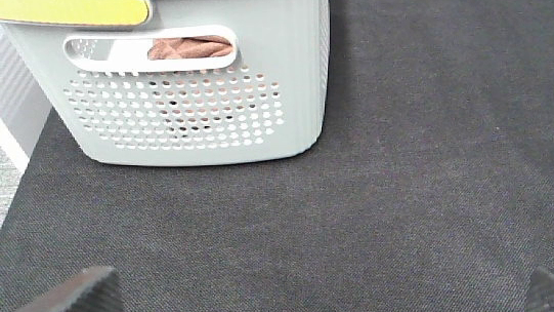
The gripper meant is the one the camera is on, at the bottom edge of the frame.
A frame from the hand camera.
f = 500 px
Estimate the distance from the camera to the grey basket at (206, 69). About 36.3 centimeters.
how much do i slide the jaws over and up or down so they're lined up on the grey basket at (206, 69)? 8.2 centimeters left and 1.1 centimeters up.
